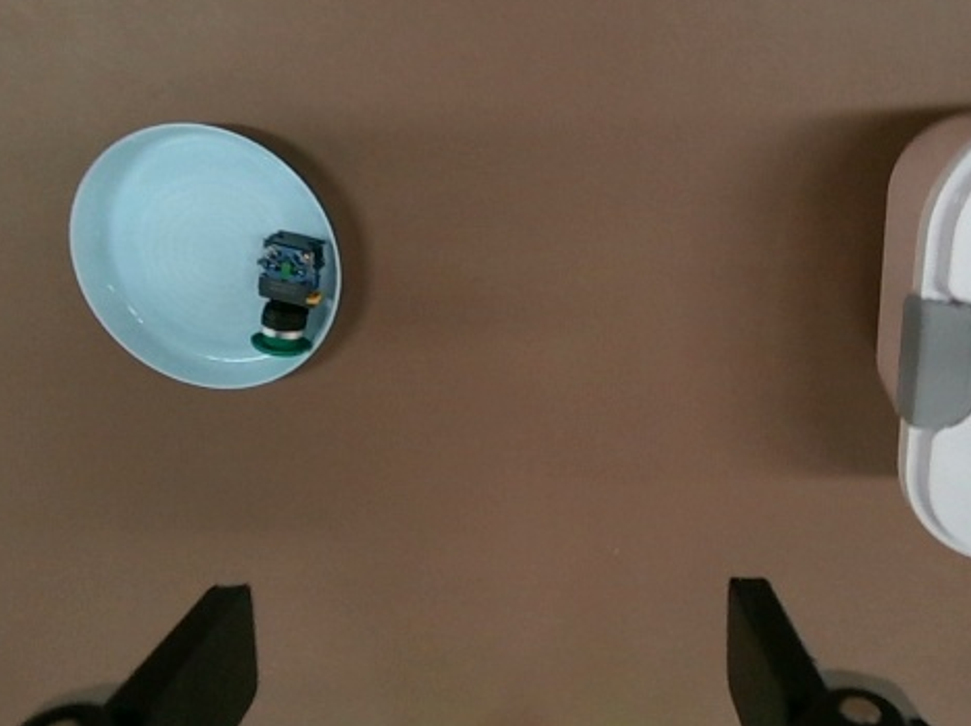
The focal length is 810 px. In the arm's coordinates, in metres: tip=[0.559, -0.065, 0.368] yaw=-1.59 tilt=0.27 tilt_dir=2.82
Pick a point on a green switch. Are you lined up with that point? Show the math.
Green switch: pixel (288, 290)
Going straight down, the gripper lands at: (578, 190)
Gap right in the image ≈ -0.188 m
Gap up in the image ≈ -0.059 m
Image right, in the arm's axes = (cos(yaw), sin(yaw)) = (cos(-1.59), sin(-1.59)) = (-0.019, -1.000)
Image up, in the arm's axes = (-sin(yaw), cos(yaw)) = (1.000, -0.019)
Move = gap right * image right + gap up * image up = -0.188 * (-0.019, -1.000) + (-0.059) * (1.000, -0.019) = (-0.055, 0.189) m
Target = tip + move = (0.559, -0.065) + (-0.055, 0.189) = (0.504, 0.124) m
Distance to move = sqrt((-0.055)^2 + 0.189^2) = 0.197 m
Lined up (within 0.02 m)? 0.197 >= 0.02, so no
